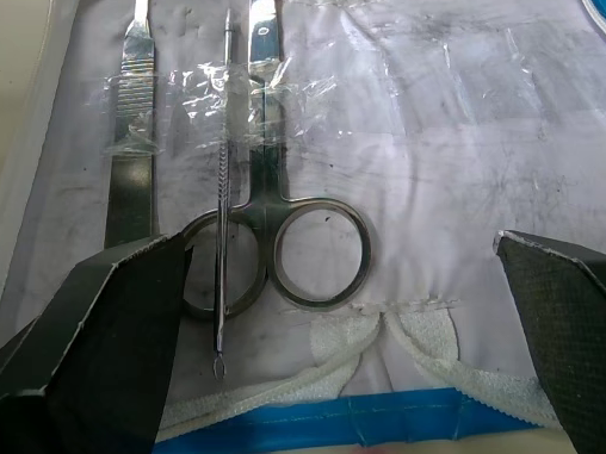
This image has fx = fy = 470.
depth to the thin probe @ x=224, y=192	11 centimeters
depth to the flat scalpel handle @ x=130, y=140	12 centimeters
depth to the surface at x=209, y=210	11 centimeters
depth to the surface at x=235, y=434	9 centimeters
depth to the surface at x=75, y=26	15 centimeters
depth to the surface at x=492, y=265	10 centimeters
